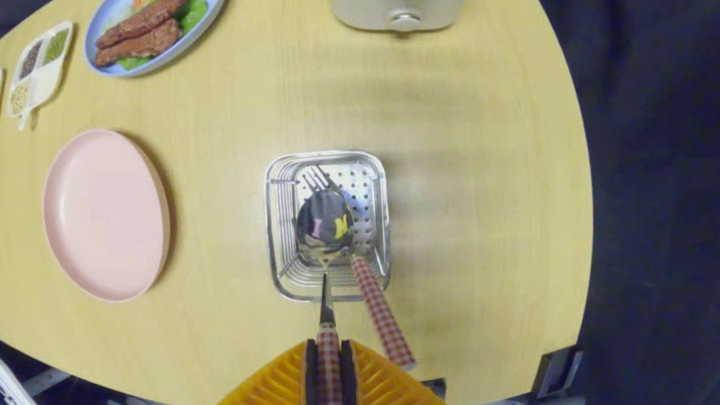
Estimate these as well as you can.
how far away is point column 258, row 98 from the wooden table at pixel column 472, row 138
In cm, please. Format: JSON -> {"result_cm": 21.9}
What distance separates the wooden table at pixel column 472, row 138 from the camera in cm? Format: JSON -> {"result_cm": 30.8}
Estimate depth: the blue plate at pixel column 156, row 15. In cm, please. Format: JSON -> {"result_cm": 24.2}
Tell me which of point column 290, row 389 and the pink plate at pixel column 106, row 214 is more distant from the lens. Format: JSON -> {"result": "pink plate at pixel column 106, row 214"}
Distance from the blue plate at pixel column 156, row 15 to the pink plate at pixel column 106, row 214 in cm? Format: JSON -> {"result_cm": 26.9}
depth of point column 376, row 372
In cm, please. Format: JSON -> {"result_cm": 10.9}
